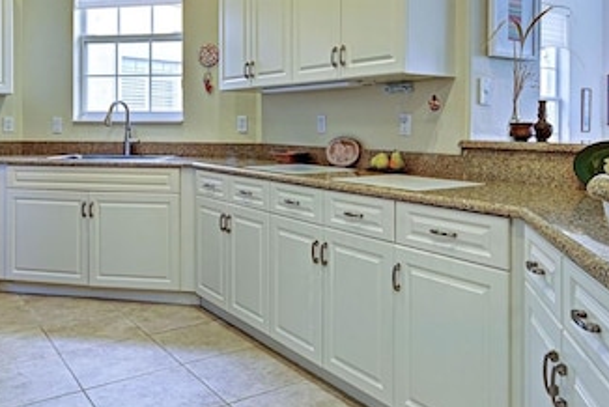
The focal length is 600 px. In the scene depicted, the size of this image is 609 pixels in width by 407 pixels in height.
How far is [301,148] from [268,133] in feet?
1.24

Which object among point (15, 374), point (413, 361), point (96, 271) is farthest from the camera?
point (96, 271)

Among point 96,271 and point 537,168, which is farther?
point 96,271

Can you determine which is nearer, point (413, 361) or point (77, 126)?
point (413, 361)

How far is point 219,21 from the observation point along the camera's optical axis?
3.73 metres

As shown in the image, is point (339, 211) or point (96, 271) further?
point (96, 271)

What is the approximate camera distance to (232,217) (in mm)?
3100

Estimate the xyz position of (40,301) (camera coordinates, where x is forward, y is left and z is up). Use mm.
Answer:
(3576, 1609, -590)

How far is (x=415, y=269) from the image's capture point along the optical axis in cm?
208

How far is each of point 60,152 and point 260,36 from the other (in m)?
1.82

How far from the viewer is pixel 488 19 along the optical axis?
264 cm

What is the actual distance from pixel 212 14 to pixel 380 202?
240 centimetres

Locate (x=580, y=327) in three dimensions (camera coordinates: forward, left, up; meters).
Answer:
(1.27, -0.54, -0.24)

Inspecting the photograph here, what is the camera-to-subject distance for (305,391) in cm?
250

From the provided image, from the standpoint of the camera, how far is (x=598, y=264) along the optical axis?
1.13 m

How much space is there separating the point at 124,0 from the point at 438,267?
3137 millimetres

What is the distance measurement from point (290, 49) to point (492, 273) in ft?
5.68

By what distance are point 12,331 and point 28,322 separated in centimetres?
16

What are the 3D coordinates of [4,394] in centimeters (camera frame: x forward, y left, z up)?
(235, 119, -75)

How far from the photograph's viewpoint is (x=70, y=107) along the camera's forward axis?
4145mm

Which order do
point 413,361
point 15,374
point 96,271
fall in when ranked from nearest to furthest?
point 413,361 < point 15,374 < point 96,271

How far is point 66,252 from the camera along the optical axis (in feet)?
11.8

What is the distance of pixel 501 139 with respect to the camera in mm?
2769
